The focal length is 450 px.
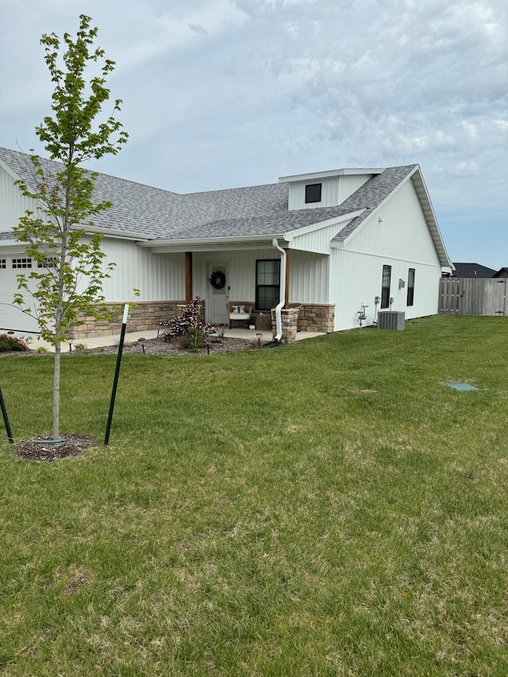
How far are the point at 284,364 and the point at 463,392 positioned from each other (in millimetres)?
3146

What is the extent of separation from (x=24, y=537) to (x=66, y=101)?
3.43 metres

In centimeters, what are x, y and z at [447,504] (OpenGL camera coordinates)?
(135, -116, -314)

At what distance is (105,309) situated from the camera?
4.27 m

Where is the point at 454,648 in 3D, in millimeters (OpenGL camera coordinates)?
(856, -1322, -1915)

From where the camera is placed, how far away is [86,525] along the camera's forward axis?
288cm

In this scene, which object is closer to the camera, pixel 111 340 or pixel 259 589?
pixel 259 589

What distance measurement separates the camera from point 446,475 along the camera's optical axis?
3.58m

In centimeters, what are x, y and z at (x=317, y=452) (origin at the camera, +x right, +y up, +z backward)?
(57, -103, -405)

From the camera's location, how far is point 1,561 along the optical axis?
2.49 metres

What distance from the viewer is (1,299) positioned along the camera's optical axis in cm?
1279

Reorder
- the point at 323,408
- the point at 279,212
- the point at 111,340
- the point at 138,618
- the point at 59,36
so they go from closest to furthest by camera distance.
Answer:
the point at 138,618 → the point at 59,36 → the point at 323,408 → the point at 111,340 → the point at 279,212

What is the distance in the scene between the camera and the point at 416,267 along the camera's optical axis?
61.5ft

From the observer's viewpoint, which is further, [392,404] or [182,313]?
[182,313]

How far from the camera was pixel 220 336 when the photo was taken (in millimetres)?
11242

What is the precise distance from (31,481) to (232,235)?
900 cm

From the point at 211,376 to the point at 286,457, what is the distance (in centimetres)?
354

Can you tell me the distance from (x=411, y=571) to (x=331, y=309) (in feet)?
35.5

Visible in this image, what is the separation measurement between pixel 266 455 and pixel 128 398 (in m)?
2.69

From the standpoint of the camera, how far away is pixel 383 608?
2.15 metres

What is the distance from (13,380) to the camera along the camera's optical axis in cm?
691

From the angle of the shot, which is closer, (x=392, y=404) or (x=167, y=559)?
(x=167, y=559)

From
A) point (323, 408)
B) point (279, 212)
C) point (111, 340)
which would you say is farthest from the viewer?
point (279, 212)
